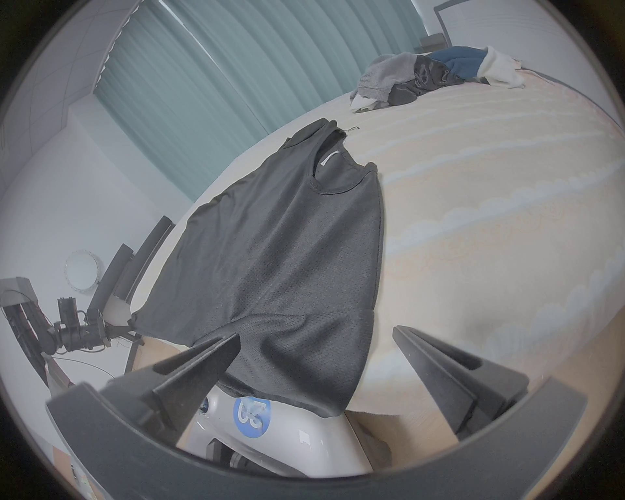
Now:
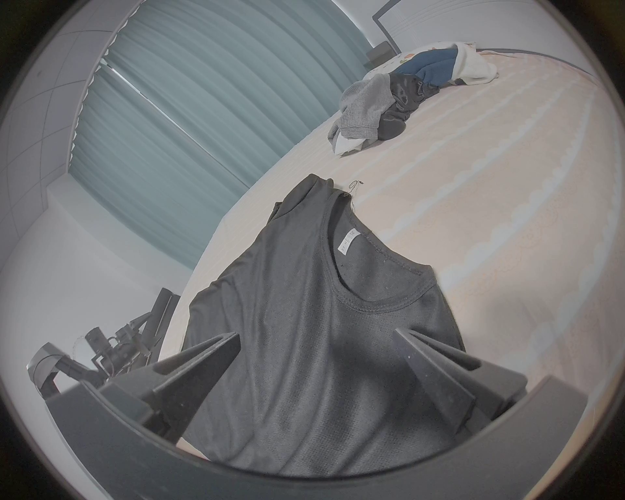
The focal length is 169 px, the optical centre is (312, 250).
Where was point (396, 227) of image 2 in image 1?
[367, 152]
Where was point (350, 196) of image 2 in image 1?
[345, 134]
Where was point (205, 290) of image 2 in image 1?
[206, 204]
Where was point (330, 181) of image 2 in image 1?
[333, 121]
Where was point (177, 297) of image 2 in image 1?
[173, 226]
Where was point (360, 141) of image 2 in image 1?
[371, 101]
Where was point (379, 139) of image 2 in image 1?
[389, 103]
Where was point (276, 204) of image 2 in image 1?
[287, 139]
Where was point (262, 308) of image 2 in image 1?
[251, 203]
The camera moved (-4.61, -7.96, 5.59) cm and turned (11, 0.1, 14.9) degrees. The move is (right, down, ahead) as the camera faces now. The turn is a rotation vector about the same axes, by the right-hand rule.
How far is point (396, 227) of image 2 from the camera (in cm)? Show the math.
In image 1: (367, 152)
Lens distortion: too large to triangulate
Estimated depth ≈ 16.5 cm
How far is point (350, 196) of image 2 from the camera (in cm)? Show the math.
In image 1: (345, 134)
Lens distortion: too large to triangulate
Estimated depth ≈ 24.3 cm
